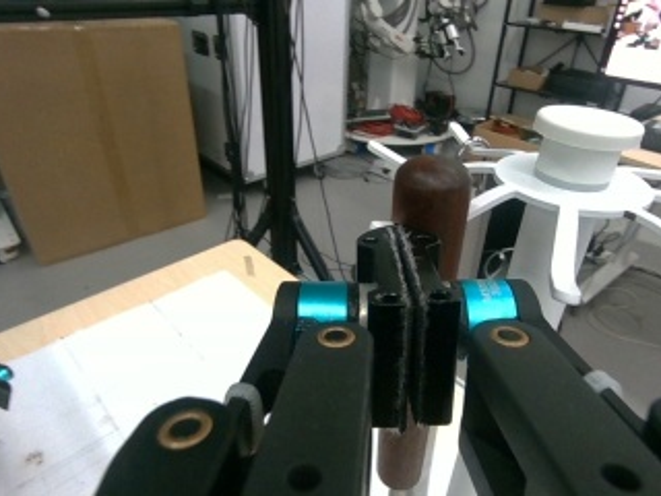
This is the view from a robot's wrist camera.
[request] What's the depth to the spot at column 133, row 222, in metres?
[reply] Roughly 2.06 m
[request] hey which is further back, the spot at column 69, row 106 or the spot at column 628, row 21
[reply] The spot at column 69, row 106
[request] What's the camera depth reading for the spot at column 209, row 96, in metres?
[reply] Roughly 2.33 m
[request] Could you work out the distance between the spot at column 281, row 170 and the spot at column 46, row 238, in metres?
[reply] Roughly 1.05 m
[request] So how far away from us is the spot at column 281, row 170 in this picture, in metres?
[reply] Roughly 1.59 m
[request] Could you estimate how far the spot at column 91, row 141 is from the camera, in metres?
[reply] Roughly 1.82 m
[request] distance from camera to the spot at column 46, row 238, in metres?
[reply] Roughly 1.86 m
